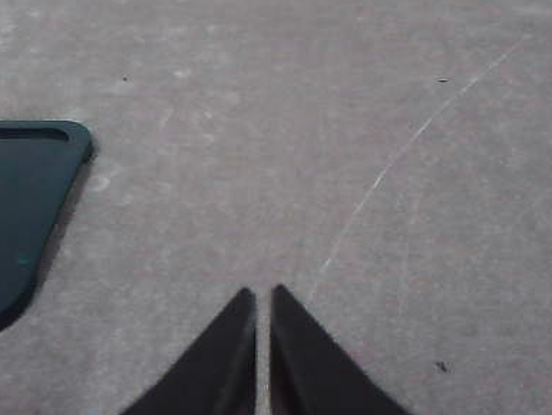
How far does point (x=2, y=252) sit from point (x=99, y=98) in meters? Leave out the unit.
0.156
what is distance of point (x=99, y=98) to the camera
In meters, please. Leave out the unit.
0.425
What's the distance from my viewpoint to point (x=151, y=220) in meters? Leave out the unit.
0.326
